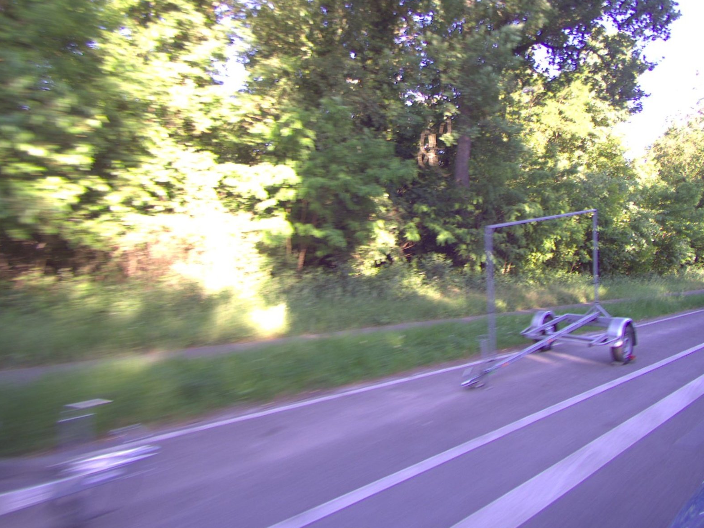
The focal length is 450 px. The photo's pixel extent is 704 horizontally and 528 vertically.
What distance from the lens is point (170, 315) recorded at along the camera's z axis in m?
8.97

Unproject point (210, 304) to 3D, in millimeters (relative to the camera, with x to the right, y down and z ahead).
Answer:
(-3217, 882, 10159)

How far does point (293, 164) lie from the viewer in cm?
1168

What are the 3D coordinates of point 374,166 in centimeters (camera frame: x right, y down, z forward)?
(61, -258, 1227)

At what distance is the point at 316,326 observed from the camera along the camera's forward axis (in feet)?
32.9

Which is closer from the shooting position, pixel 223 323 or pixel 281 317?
pixel 223 323

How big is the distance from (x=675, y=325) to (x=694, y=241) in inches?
1144

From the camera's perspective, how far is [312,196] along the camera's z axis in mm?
13134

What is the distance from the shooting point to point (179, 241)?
10777 mm

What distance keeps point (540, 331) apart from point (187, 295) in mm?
7207

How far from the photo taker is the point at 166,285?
35.5 ft

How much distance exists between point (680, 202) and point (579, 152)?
7716 mm

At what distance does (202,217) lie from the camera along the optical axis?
36.7 ft

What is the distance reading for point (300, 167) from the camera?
11672mm

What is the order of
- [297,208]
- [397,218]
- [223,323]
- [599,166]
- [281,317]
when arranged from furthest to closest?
1. [599,166]
2. [397,218]
3. [297,208]
4. [281,317]
5. [223,323]

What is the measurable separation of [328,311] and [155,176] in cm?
503

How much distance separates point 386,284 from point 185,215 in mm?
5946

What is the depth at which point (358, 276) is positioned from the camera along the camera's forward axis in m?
14.2

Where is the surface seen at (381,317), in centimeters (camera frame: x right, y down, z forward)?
(73, 128, 1125)

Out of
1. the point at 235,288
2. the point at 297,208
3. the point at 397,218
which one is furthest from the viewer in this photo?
the point at 397,218

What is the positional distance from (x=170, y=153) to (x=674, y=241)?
33.1 meters

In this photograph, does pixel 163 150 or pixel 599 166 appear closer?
pixel 163 150

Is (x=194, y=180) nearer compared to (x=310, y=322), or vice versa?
(x=310, y=322)
